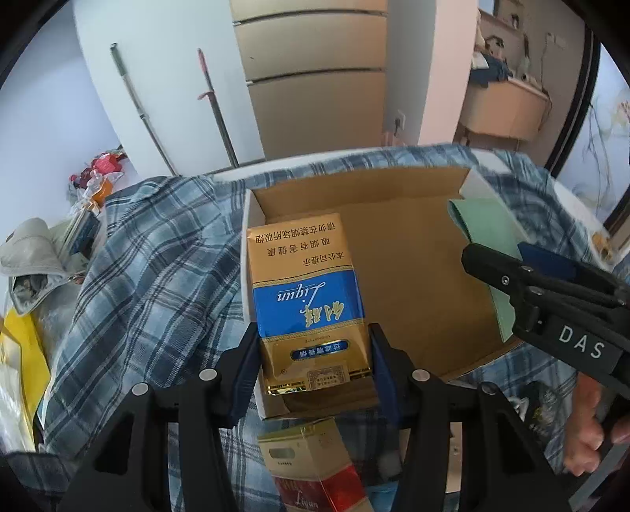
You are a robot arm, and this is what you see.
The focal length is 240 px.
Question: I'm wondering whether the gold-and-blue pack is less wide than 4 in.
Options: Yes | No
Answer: Yes

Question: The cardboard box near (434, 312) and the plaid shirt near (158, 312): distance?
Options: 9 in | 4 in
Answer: 9 in

